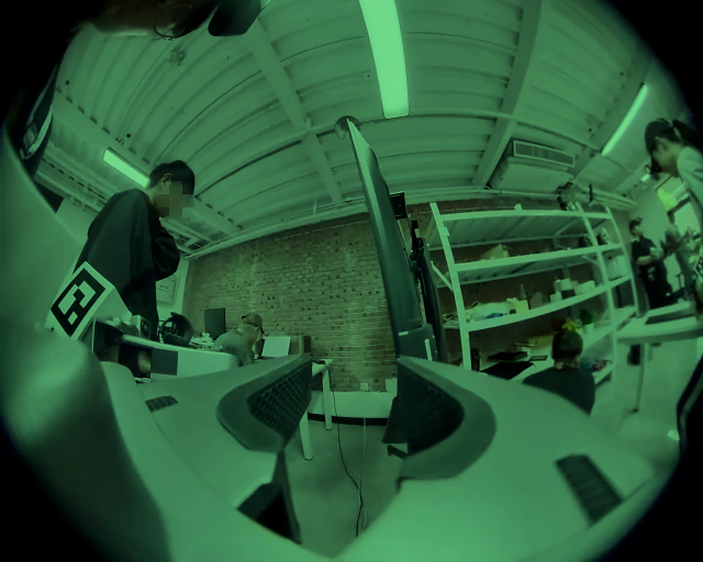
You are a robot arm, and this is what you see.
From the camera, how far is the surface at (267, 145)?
About 3.7 ft.
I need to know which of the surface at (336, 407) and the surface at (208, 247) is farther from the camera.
I think the surface at (208, 247).
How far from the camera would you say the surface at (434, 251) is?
Depth: 5.5 ft.
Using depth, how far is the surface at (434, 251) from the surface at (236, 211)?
The distance is about 9.6 ft.
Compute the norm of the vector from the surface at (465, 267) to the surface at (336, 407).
Straight line: 5.9 ft.
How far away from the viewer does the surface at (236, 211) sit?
Depth: 7.3 ft.
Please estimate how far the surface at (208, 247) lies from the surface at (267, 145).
Straight line: 8.5 ft.
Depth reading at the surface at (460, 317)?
Maybe 3.0 ft.
